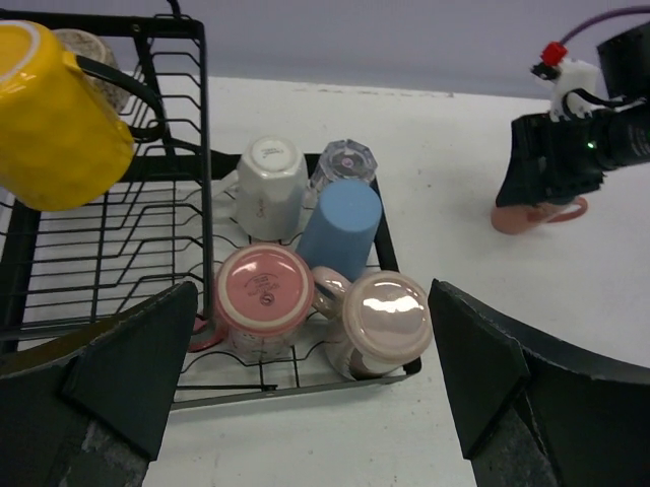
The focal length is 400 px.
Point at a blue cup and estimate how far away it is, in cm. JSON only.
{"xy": [341, 228], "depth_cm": 36.0}
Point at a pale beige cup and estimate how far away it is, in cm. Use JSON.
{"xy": [384, 320], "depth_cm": 33.7}
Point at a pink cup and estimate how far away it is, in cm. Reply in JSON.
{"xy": [264, 294], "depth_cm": 33.2}
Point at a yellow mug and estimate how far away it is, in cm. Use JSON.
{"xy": [56, 117], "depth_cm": 22.3}
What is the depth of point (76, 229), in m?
0.46
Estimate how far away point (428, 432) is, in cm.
43.9
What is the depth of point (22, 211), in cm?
41.9
